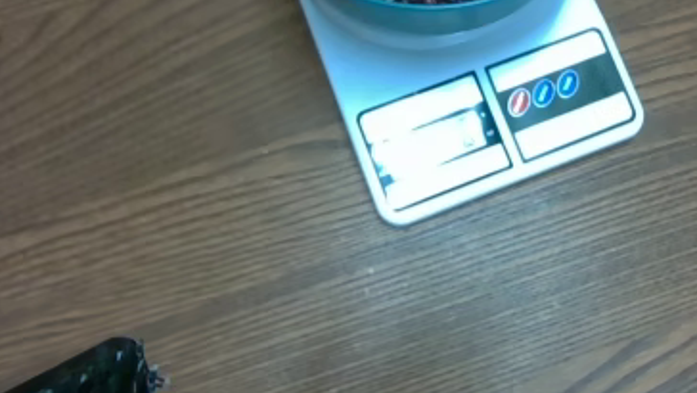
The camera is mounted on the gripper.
Measured from the camera, pixel (669, 94) is 33 cm away.
The camera sees pixel (324, 35) at a depth of 34 cm.
The depth of pixel (615, 165) is 32 cm.
Pixel (228, 173) appears at a camera distance of 35 cm.
